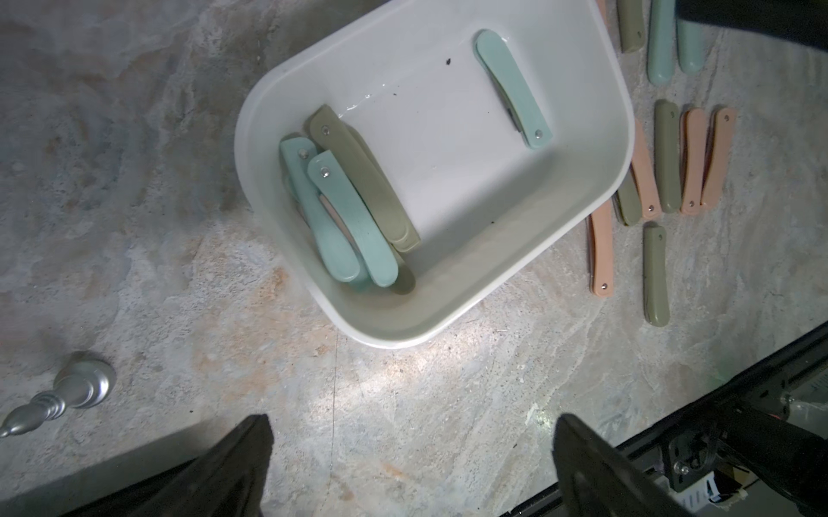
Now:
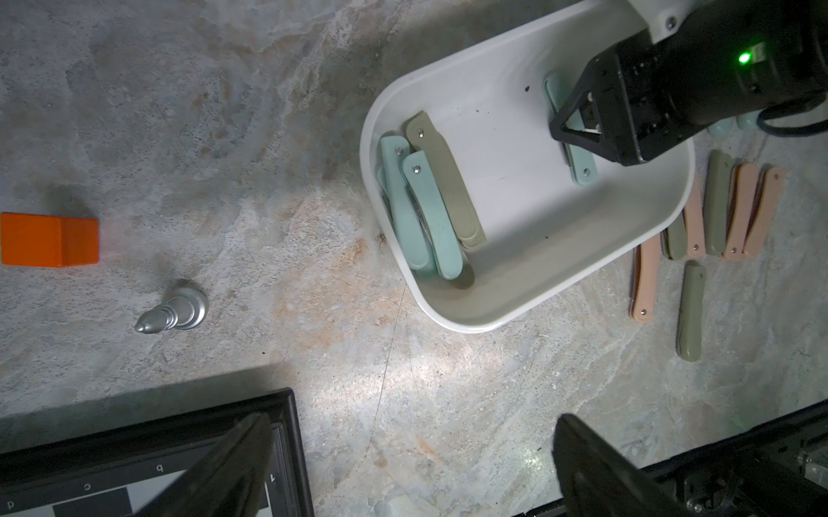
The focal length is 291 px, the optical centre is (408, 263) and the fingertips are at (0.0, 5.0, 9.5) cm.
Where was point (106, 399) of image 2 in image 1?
[17, 497]
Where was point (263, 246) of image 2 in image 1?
[166, 297]
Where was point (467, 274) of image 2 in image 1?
[406, 277]
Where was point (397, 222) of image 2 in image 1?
[316, 235]
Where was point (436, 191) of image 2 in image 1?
[353, 194]
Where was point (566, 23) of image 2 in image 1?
out of view
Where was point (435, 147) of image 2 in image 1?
[343, 143]
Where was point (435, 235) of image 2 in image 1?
[361, 242]
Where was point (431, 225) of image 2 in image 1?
[354, 233]
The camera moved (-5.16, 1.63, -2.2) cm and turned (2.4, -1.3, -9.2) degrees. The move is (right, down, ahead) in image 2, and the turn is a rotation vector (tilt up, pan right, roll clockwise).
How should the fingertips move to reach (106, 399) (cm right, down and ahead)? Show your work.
Same point in image 1: (17, 497)
Lens distortion: small
Without the rotation = (17, 497) rotated by (-2.4, 1.3, 9.2) degrees = (-9, 444)
Parallax in x = -9 - 106 = -115 px
Pixels from centre = -9 - 408 = -417 px
Depth = (focal length * move right - pixels from centre * move ahead) / parallax = (291 * (-5.16) - (-417) * (-2.2)) / (-115) = (-1501.56 - 917.4) / (-115) = -2418.96 / (-115) = 21.0 cm
Right of the camera ≈ -21.9 cm
Down from the camera ≈ 9.2 cm
Offset = (right, down, depth) - fingertips = (-21.9, 9.2, 21.0) - (0.0, 5.0, 9.5) = (-21.9, 4.2, 11.5) cm
Between the fingers? no
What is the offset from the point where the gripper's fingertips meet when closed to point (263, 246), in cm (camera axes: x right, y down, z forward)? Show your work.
Same point in image 1: (166, 297)
Lens distortion: small
Without the rotation = (166, 297) rotated by (-2.4, 1.3, 9.2) degrees = (173, 271)
Parallax in x = 173 - 263 = -90 px
Pixels from centre = 173 - 408 = -235 px
Depth = (focal length * move right - pixels from centre * move ahead) / parallax = (291 * (-5.16) - (-235) * (-2.2)) / (-90) = (-1501.56 - 517) / (-90) = -2018.56 / (-90) = 22.4 cm
Right of the camera = (x - centre x) * depth / focal length = (263 - 408) * 22.4 / 291 = -11.2 cm
Down from the camera = (y - centre y) * depth / focal length = (246 - 263) * 22.4 / 291 = -1.3 cm
Offset = (right, down, depth) - fingertips = (-11.2, -1.3, 22.4) - (0.0, 5.0, 9.5) = (-11.2, -6.3, 12.9) cm
Between the fingers? no
